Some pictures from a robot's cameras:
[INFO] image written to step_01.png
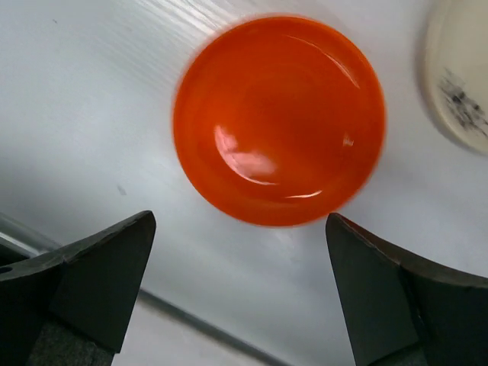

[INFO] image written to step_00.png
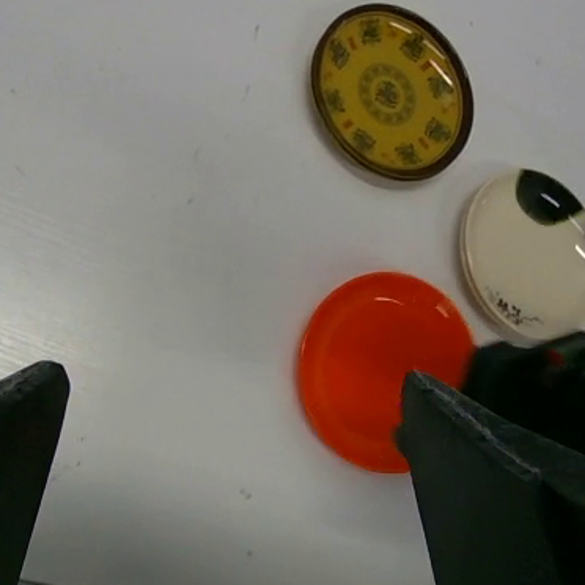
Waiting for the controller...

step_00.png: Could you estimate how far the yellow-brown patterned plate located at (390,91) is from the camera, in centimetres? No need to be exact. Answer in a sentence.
The distance between the lens and the yellow-brown patterned plate located at (390,91) is 52 centimetres.
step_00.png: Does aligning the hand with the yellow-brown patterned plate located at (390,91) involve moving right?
Yep.
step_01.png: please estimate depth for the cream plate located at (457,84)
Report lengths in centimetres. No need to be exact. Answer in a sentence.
Looking through the camera, the cream plate located at (457,84) is about 21 centimetres away.
